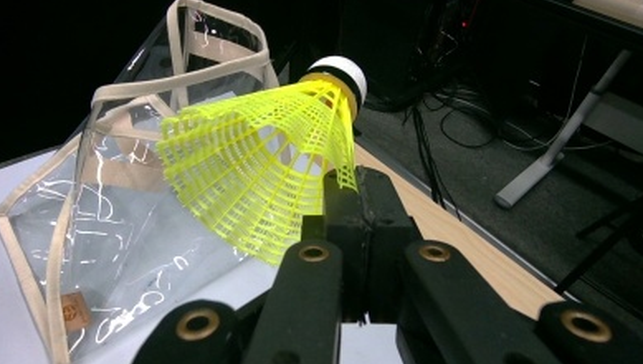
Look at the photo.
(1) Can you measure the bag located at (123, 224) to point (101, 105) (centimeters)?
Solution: approximately 15.8 cm
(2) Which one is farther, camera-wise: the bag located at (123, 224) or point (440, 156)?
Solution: point (440, 156)
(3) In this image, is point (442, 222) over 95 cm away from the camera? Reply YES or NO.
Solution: NO
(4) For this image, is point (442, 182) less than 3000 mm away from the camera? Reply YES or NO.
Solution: YES
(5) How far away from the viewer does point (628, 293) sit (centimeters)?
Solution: approximately 116.8 cm
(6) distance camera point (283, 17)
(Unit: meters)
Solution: approximately 1.510 m
